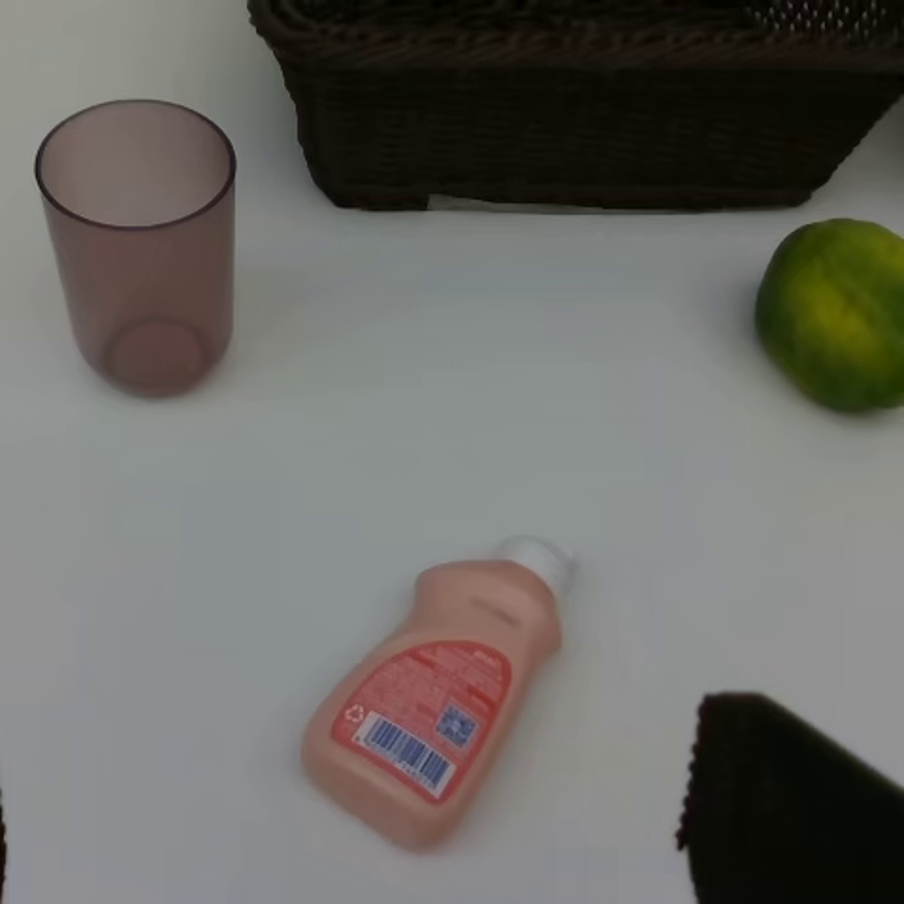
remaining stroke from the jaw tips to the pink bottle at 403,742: 189 mm.
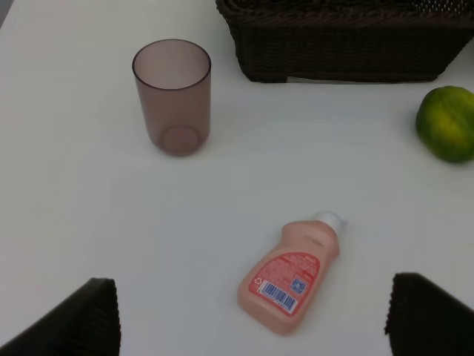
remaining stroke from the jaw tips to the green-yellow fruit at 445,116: 336 mm.
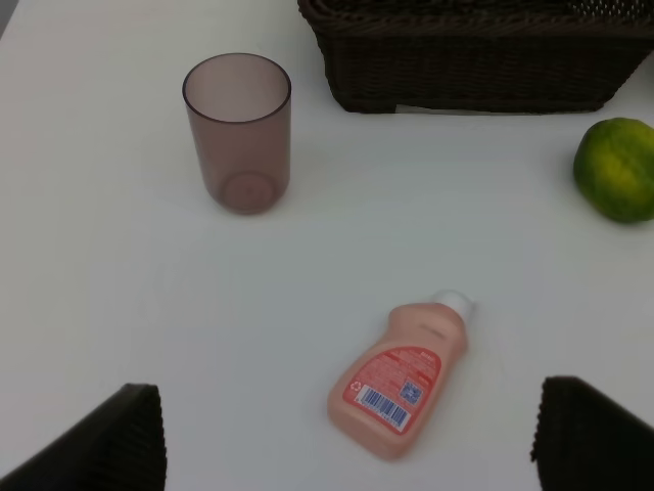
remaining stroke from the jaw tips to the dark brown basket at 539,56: 391 mm.
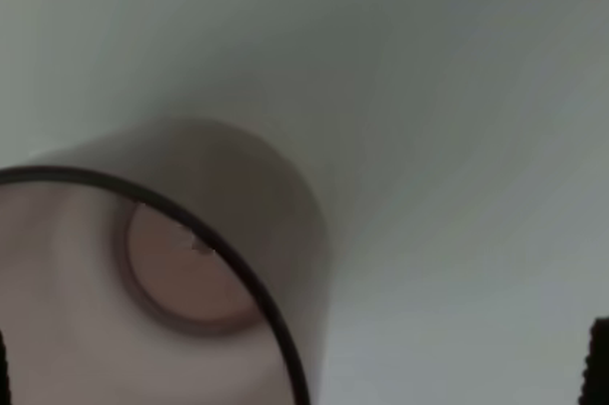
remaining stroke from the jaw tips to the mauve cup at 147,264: 92 mm.
